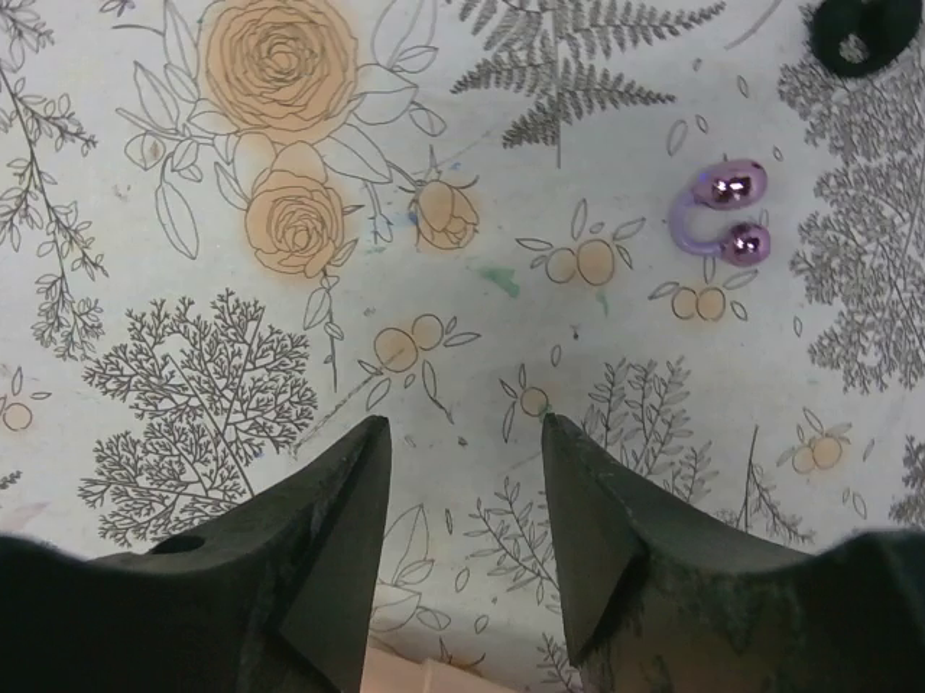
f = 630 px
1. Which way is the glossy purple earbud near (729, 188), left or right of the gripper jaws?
right
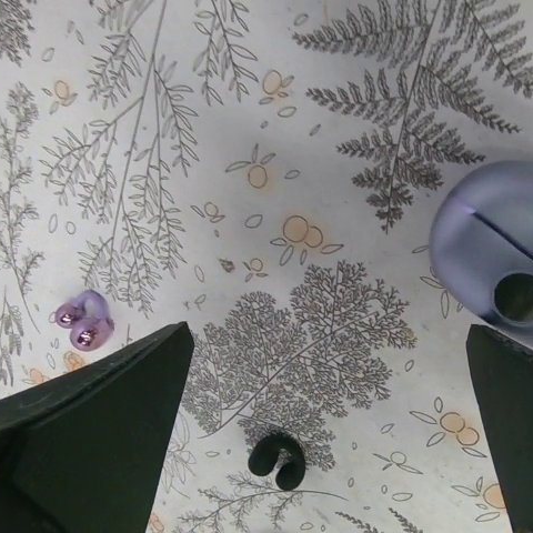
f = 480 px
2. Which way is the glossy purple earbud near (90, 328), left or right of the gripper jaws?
left
